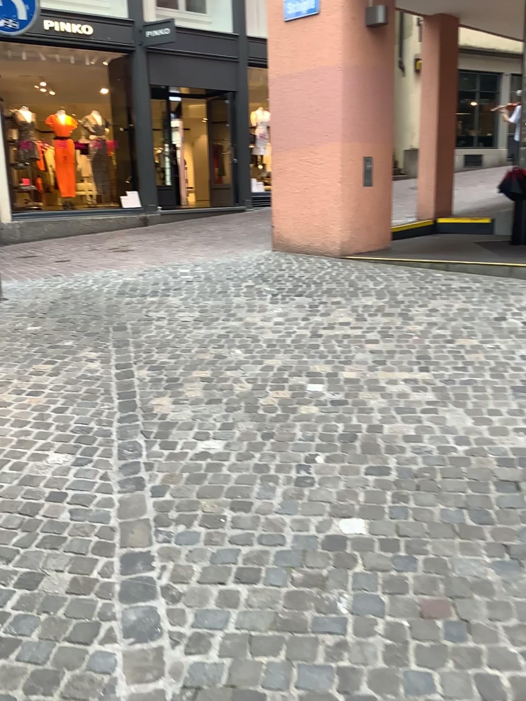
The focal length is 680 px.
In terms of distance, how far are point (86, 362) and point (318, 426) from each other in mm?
1736

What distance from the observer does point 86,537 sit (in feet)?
8.20

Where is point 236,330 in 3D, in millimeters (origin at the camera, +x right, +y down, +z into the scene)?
(-191, -140, 4831)

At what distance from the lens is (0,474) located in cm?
294

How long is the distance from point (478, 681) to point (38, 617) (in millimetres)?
1302

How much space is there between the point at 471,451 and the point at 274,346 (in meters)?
1.77

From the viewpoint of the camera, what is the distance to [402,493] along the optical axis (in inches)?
106

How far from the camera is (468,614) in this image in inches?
80.0

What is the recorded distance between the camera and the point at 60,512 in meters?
2.66

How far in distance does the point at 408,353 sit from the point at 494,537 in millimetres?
1957

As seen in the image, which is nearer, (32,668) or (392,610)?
(32,668)

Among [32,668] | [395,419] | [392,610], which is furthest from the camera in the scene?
[395,419]

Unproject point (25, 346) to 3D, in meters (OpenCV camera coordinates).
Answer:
(-1.61, -0.03, 4.60)

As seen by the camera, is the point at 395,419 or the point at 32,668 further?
the point at 395,419

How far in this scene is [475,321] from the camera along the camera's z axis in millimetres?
4779

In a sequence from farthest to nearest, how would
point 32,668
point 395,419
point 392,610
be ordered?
point 395,419, point 392,610, point 32,668

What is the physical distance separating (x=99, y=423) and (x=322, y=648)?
189 cm

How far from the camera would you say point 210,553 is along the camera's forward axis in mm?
2400

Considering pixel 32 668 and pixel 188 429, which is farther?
pixel 188 429

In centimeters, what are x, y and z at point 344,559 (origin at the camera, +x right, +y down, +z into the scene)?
(28, 72, 231)

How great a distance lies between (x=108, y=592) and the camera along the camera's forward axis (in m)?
2.22

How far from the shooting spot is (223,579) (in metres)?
2.26

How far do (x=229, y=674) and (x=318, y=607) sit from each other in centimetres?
36
